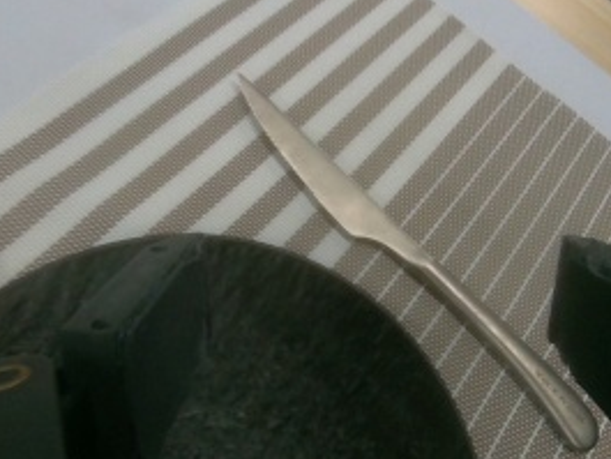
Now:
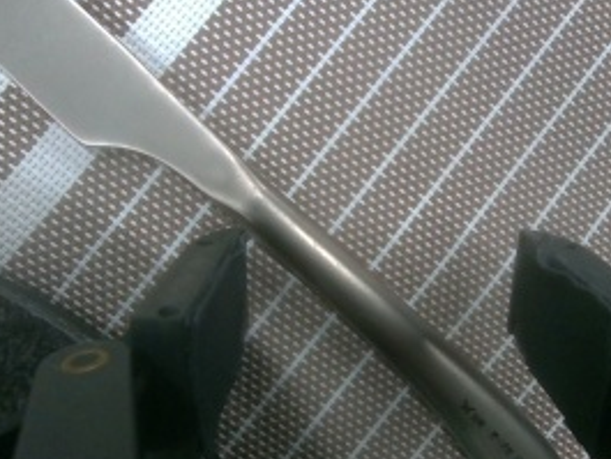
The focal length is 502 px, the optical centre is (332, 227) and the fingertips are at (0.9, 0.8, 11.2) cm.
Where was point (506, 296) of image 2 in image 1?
[548, 314]
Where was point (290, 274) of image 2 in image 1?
[442, 305]
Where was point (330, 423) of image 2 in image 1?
[462, 395]
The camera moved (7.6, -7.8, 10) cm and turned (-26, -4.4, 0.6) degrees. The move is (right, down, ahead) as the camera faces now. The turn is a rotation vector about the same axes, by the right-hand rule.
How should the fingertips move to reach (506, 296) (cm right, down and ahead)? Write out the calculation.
Match in image 1: (548, 314)
Lens distortion: small
Without the rotation = (548, 314) rotated by (26, 4.4, -0.6) degrees = (602, 78)
Disparity in y = 78 - 296 = -218 px
Pixels from centre = 78 - 227 = -149 px
Depth = (focal length * move down - pixels from centre * move ahead) / disparity = (502 * (-7.8) - (-149) * 10) / (-218) = (-3915.6 - (-1490)) / (-218) = -2425.6 / (-218) = 11.1 cm
Right of the camera = (x - centre x) * depth / focal length = (506 - 332) * 11.1 / 502 = 3.8 cm
Down from the camera = (y - centre y) * depth / focal length = (296 - 227) * 11.1 / 502 = 1.5 cm
Offset = (right, down, depth) - fingertips = (3.8, 1.5, 11.1) - (0.9, 0.8, 11.2) = (2.9, 0.7, -0.1) cm
Between the fingers? maybe
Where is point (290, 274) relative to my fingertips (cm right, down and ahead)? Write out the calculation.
Match in image 1: (442, 305)
Lens distortion: small
Without the rotation = (442, 305) rotated by (26, 4.4, -0.6) degrees = (488, 70)
Disparity in y = 70 - 274 = -204 px
Pixels from centre = 70 - 227 = -157 px
Depth = (focal length * move down - pixels from centre * move ahead) / disparity = (502 * (-7.8) - (-157) * 10) / (-204) = (-3915.6 - (-1570)) / (-204) = -2345.6 / (-204) = 11.5 cm
Right of the camera = (x - centre x) * depth / focal length = (290 - 332) * 11.5 / 502 = -1.0 cm
Down from the camera = (y - centre y) * depth / focal length = (274 - 227) * 11.5 / 502 = 1.1 cm
Offset = (right, down, depth) - fingertips = (-1.0, 1.1, 11.5) - (0.9, 0.8, 11.2) = (-1.9, 0.3, 0.3) cm
Between the fingers? yes
